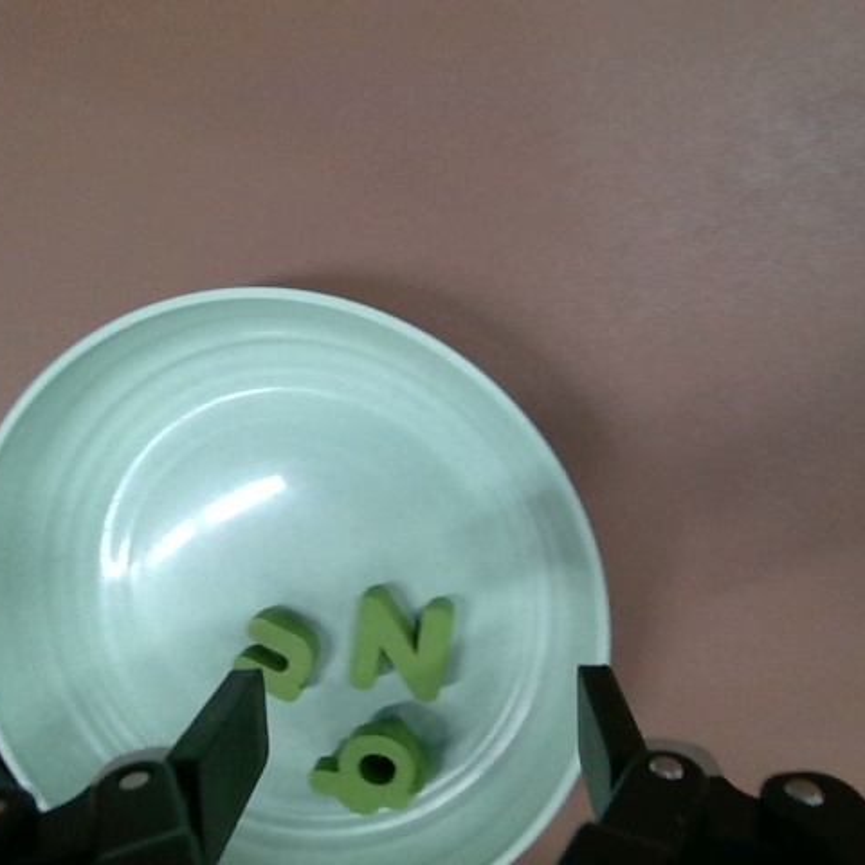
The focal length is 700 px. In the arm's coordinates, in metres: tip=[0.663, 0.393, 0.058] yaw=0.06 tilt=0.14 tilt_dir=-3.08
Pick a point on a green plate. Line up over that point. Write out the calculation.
Green plate: at (159, 435)
Where the gripper would land: (457, 607)
Offset right in the picture ≈ -0.095 m
Offset up in the picture ≈ 0.054 m
Picture right, in the arm's axes = (cos(yaw), sin(yaw)) = (cos(0.06), sin(0.06)) = (0.998, 0.060)
Picture up, in the arm's axes = (-sin(yaw), cos(yaw)) = (-0.060, 0.998)
Move = offset right × picture right + offset up × picture up = -0.095 × (0.998, 0.060) + 0.054 × (-0.060, 0.998) = (-0.098, 0.048) m
Goal = tip + move = (0.663, 0.393) + (-0.098, 0.048) = (0.565, 0.441) m
Length of the move = √((-0.098)² + 0.048²) = 0.109 m
Lined up already (within 0.02 m)? 0.109 ≥ 0.02, so no
